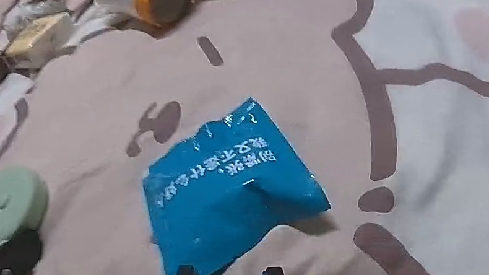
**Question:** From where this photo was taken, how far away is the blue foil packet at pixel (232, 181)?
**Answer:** approximately 138 mm

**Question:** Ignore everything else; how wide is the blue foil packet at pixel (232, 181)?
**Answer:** approximately 62 mm

